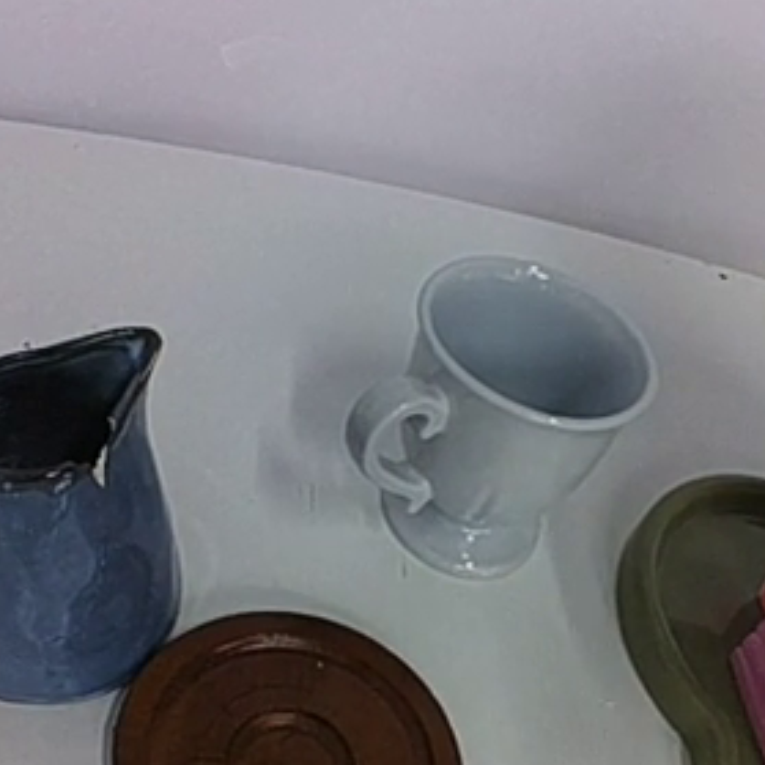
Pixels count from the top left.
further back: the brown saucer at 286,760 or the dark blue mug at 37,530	the brown saucer
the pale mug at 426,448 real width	2.8 inches
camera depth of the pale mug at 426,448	12.4 inches
